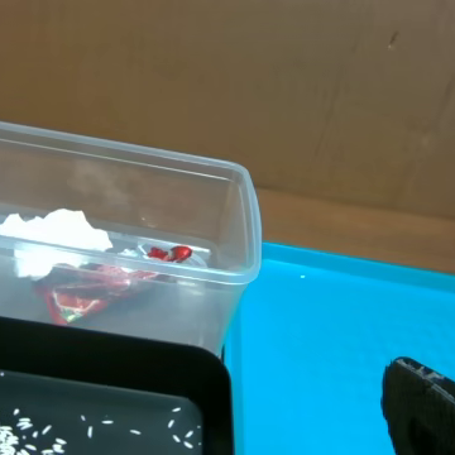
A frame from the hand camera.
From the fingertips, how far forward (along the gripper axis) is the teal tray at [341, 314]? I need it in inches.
10
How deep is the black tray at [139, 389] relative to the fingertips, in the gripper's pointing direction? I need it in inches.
5
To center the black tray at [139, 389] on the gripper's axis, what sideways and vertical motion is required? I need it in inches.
1 left; 6 down
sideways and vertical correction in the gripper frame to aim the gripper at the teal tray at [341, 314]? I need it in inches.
6 right; 7 down
